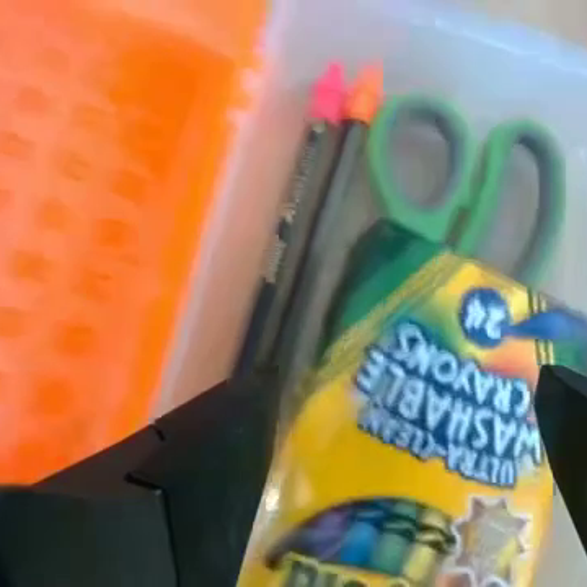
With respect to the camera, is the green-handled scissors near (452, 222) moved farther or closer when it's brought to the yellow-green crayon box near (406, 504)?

closer

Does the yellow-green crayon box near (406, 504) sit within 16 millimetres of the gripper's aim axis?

nope

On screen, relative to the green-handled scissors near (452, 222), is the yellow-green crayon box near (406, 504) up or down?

down

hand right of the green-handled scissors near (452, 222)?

nope

